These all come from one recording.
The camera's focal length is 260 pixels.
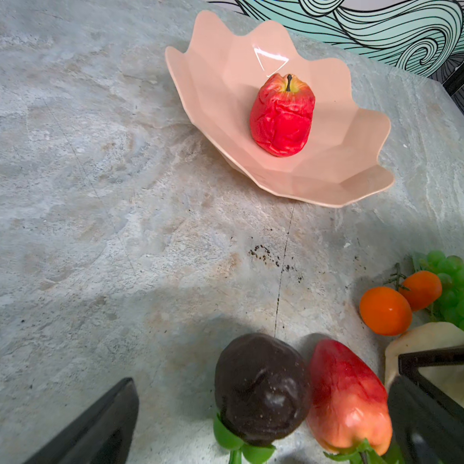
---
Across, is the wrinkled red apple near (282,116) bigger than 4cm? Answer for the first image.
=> Yes.
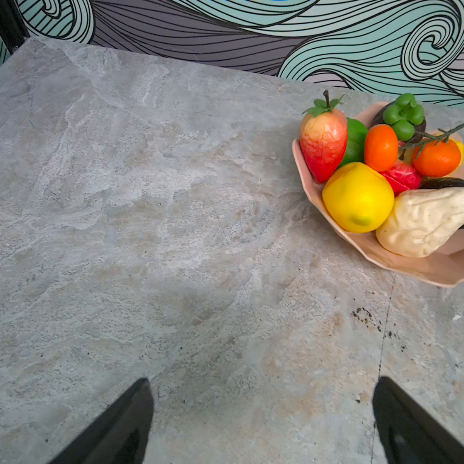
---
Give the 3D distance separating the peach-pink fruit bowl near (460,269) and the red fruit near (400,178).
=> It comes to 10.4cm.
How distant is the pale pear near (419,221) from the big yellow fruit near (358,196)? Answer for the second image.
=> 6.5cm or so.
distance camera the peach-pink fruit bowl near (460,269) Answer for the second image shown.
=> About 25.6cm from the camera.
